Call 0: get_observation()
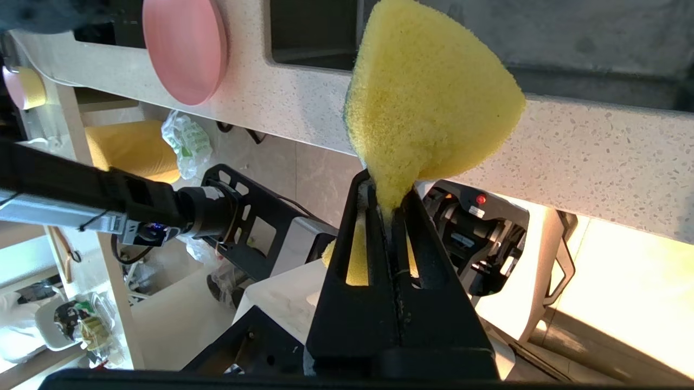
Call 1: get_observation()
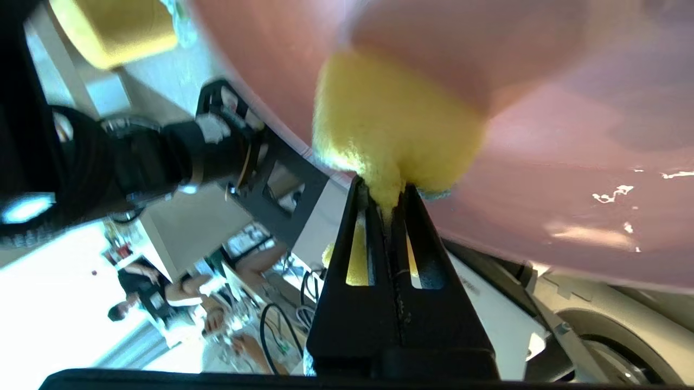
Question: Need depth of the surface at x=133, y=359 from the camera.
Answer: 339 cm

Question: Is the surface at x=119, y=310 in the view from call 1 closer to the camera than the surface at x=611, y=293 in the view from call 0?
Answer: no

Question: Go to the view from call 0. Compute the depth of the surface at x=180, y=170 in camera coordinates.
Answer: 203 cm

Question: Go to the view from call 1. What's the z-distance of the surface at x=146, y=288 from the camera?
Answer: 309 cm

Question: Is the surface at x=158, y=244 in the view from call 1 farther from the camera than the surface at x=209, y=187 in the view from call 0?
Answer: yes

